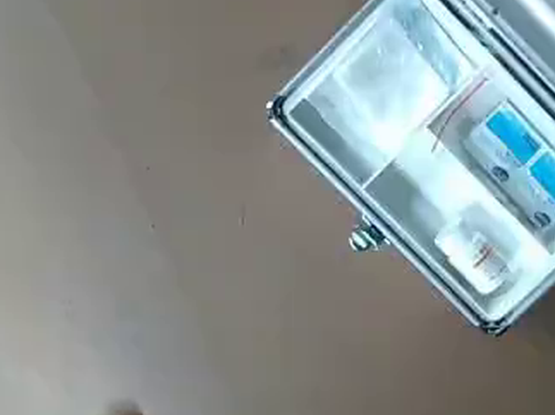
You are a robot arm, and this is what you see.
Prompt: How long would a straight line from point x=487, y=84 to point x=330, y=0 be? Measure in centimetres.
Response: About 17.3 centimetres.

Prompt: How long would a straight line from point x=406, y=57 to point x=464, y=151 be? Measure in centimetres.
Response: About 8.5 centimetres.

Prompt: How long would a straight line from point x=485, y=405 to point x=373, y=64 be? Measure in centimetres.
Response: About 34.9 centimetres.

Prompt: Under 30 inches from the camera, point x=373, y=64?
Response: Yep.

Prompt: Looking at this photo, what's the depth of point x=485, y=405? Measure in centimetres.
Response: About 62.2 centimetres.

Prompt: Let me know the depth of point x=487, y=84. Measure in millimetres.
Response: About 508 millimetres.

